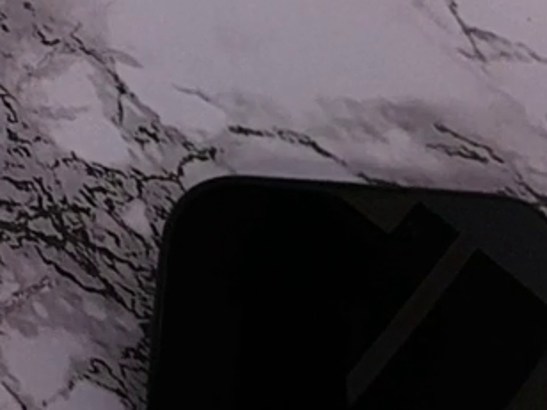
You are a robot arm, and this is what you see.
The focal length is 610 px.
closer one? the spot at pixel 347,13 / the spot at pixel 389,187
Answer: the spot at pixel 389,187
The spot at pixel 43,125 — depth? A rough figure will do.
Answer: roughly 12 cm
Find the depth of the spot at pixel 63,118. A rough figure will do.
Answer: roughly 12 cm
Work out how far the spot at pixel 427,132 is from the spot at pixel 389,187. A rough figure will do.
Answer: roughly 2 cm
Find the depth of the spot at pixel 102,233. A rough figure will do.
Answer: roughly 11 cm
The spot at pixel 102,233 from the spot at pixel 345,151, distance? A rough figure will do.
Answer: roughly 5 cm
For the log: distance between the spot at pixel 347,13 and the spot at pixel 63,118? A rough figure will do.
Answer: roughly 6 cm
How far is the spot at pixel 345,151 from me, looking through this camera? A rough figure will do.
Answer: roughly 12 cm
